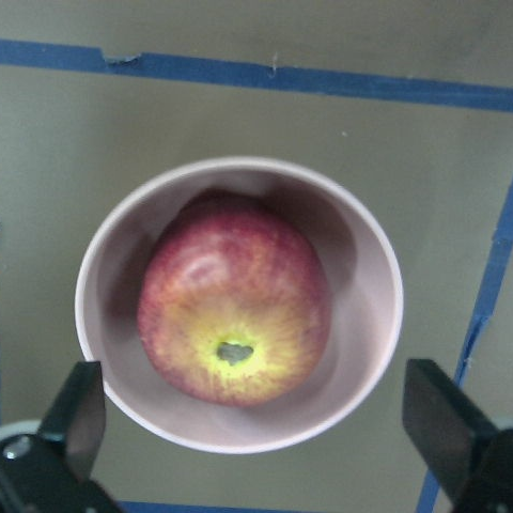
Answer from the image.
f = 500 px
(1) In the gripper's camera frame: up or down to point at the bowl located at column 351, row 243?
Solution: up
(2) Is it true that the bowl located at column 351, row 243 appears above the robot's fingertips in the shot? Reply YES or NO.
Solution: YES
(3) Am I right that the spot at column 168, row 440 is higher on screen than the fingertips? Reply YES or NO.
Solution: NO
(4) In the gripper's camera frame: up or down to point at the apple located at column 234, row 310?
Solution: up
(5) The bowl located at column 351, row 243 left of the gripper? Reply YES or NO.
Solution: NO
